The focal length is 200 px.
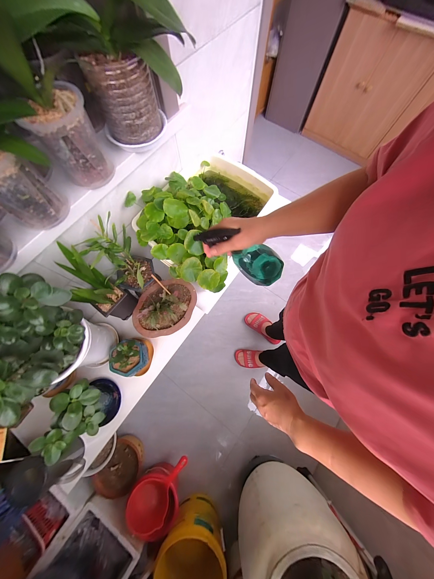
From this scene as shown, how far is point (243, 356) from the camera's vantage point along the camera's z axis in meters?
1.167

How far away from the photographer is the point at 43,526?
0.752 metres

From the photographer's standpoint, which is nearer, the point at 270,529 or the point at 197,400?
the point at 270,529

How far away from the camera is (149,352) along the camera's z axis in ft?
2.695

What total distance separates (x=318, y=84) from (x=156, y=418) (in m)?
2.856

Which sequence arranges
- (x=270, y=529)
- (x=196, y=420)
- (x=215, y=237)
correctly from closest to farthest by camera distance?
1. (x=215, y=237)
2. (x=270, y=529)
3. (x=196, y=420)

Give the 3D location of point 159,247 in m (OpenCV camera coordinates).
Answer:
(-0.188, -0.138, 0.640)

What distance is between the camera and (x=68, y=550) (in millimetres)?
786

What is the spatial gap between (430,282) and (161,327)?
2.443 feet

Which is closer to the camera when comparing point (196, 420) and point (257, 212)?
point (257, 212)

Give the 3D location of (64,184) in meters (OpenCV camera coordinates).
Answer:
(-0.399, -0.273, 0.511)

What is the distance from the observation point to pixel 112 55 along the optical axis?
0.412m

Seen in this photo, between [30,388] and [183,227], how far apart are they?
565 mm

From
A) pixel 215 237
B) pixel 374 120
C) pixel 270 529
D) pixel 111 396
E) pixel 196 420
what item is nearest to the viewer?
pixel 215 237

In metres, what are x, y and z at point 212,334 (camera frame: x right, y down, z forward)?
(-0.031, 0.288, 1.249)

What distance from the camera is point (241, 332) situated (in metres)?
1.261

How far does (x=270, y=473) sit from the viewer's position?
787 mm

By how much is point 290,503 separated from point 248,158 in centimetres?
204.5

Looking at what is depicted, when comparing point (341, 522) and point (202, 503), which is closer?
point (341, 522)

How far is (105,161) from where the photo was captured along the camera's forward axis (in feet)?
1.640

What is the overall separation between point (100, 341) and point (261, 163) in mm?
1851

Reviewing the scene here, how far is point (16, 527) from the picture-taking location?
708 mm

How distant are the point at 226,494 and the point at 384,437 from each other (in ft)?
4.226
